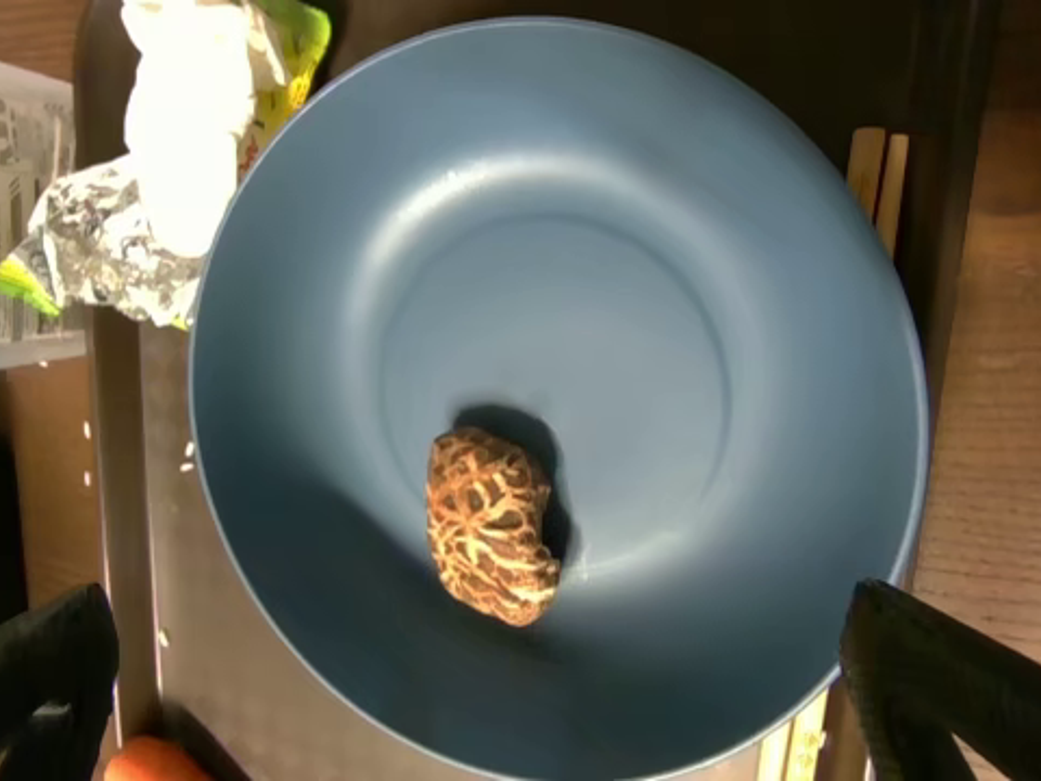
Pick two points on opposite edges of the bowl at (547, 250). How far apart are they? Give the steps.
True size: about 20.1 cm
Opposite edges: (191, 399), (924, 399)
Size in pixels = 924 - 191 = 733 px
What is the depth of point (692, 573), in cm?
21.0
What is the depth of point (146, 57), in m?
0.227
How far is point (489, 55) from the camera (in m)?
0.182
